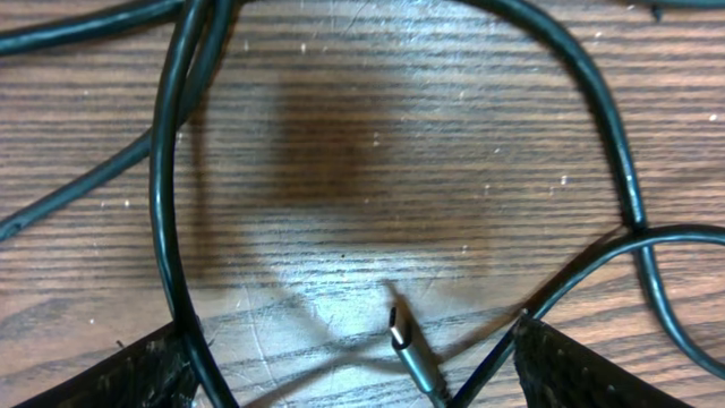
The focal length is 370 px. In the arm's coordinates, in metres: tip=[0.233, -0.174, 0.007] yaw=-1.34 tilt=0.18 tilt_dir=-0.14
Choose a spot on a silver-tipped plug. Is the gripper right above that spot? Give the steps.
Silver-tipped plug: pixel (410, 347)
Spot straight below the gripper: (356, 296)
Error right in the image ~ 0.017 m
Error up in the image ~ -0.015 m
Image right, in the arm's axes = (cos(yaw), sin(yaw)) = (cos(-1.34), sin(-1.34)) = (0.229, -0.973)
Image up, in the arm's axes = (-sin(yaw), cos(yaw)) = (0.973, 0.229)
Move = error right * image right + error up * image up = 0.017 * (0.229, -0.973) + (-0.015) * (0.973, 0.229) = (-0.011, -0.020) m
Goal = tip + move = (0.233, -0.174) + (-0.011, -0.020) = (0.222, -0.194) m
Distance to move = sqrt((-0.011)**2 + (-0.020)**2) = 0.023 m
Lined up (within 0.02 m)? 0.023 >= 0.02, so no
